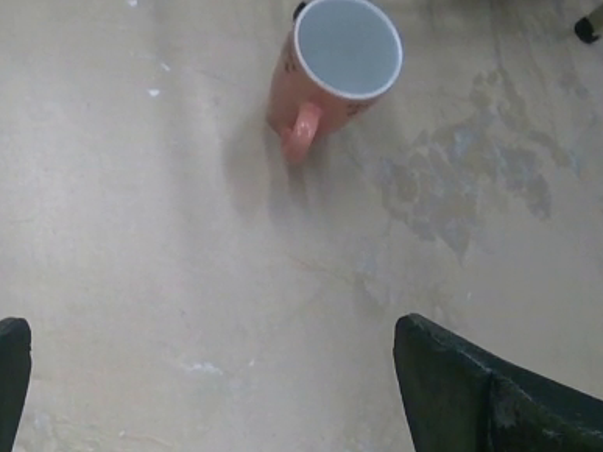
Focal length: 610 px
(1) Estimate the left/right move needed to align the gripper with the handle at (x=296, y=139). I need it in cm. Tell me briefly.
Solution: Approximately 4.8 centimeters right.
(2) what's the side-to-side gap from the fingers to the salmon mug at (x=342, y=52)
I need it in cm. Tell me briefly.
Solution: Roughly 8.1 centimeters right.
(3) How far forward must the end effector still travel before its fingertips come level with the salmon mug at (x=342, y=52)? I need it in cm. Tell me briefly.
Solution: Still 26.6 centimeters.
(4) If the gripper moves 8 centimeters in the direction it points, is it still short of the handle at (x=296, y=139), or not? True or false?
Solution: True.
